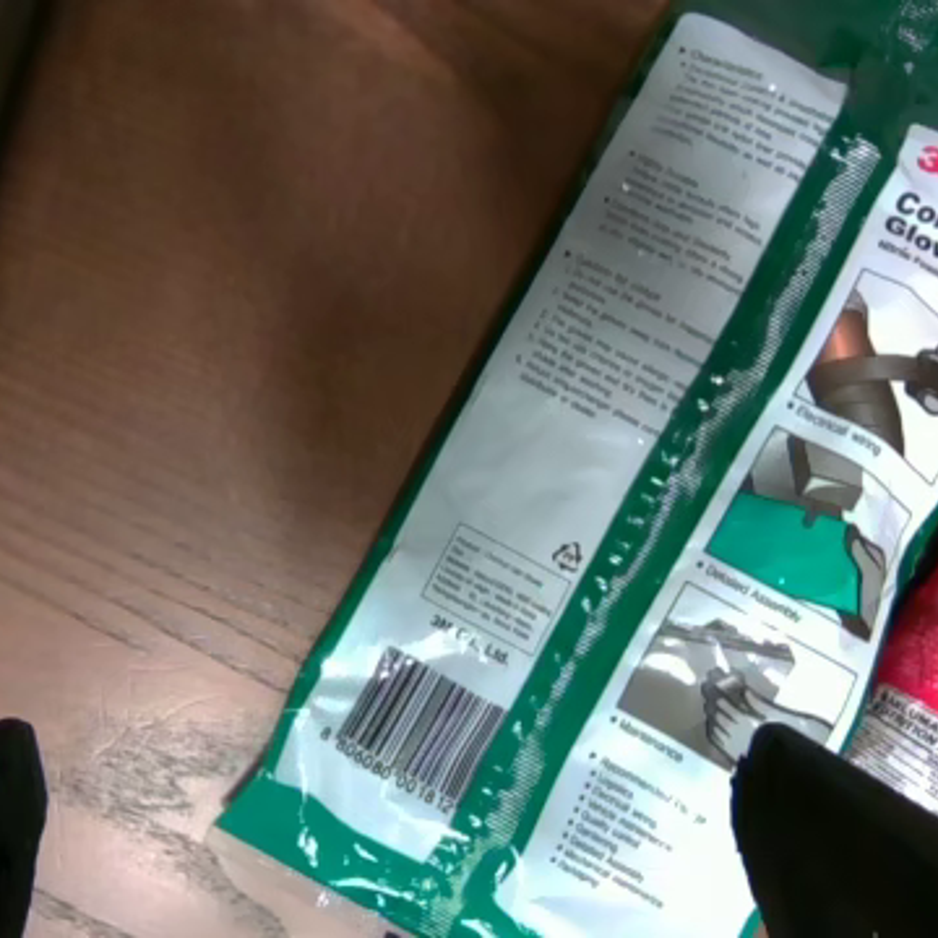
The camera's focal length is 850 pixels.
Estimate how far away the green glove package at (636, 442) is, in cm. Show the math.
Actual size ~ 12.7 cm
Edge pixels: (479, 359), (903, 584)
Size in the image = sqrt((903 - 479)**2 + (584 - 359)**2) = 480 px
Distance = focal length * actual size / size in the image = 850 * 12.7 / 480 = 22.5 cm
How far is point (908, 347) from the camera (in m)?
0.220
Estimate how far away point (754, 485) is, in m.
0.221
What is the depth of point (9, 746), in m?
0.091
